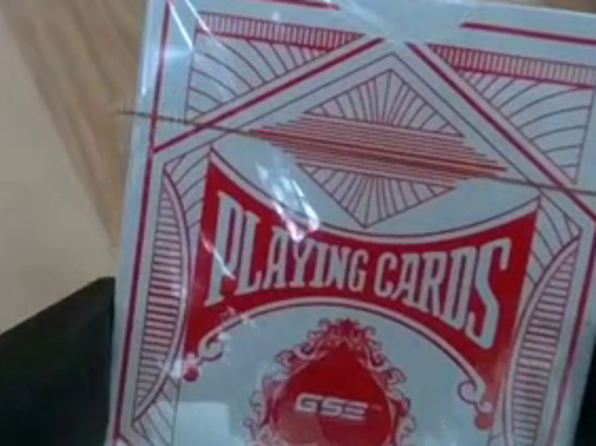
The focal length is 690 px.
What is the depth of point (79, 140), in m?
0.197
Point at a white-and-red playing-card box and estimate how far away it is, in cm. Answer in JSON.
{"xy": [387, 136], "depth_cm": 8.8}
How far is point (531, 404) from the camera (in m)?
0.090
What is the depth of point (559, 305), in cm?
8.9
